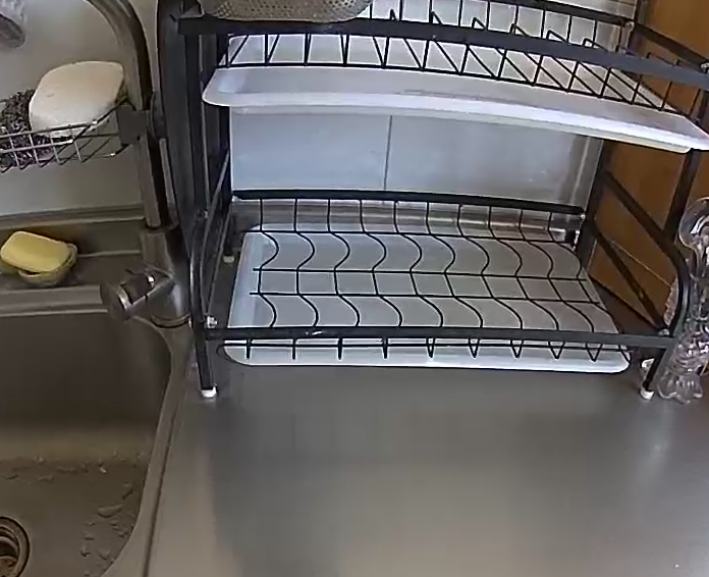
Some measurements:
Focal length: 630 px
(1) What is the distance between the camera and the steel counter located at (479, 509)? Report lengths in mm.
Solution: 427 mm
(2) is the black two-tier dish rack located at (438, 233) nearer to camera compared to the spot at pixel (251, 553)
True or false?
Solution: false
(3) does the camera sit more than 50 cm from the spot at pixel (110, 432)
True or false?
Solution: true
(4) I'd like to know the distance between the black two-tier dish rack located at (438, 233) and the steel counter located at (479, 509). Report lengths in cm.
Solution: 34.0 cm
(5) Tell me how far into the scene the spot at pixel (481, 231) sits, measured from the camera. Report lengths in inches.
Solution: 27.5 in
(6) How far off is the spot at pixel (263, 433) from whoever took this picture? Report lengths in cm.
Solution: 48.0 cm
